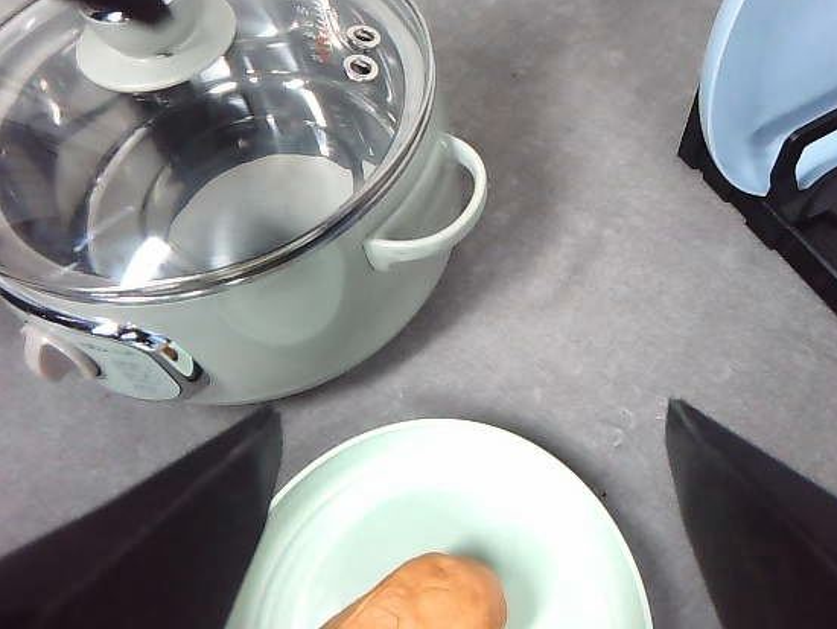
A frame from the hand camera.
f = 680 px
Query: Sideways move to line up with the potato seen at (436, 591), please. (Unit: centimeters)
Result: 1.6 centimeters left.
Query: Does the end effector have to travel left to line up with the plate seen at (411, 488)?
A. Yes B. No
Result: A
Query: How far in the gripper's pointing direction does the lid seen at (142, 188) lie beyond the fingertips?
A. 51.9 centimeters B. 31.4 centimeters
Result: B
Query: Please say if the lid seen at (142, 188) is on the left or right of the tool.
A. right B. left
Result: B
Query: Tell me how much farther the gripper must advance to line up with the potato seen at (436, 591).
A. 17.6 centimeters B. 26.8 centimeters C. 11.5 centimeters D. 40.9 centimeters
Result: C
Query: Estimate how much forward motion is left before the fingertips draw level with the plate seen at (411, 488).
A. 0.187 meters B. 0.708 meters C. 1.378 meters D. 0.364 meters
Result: A
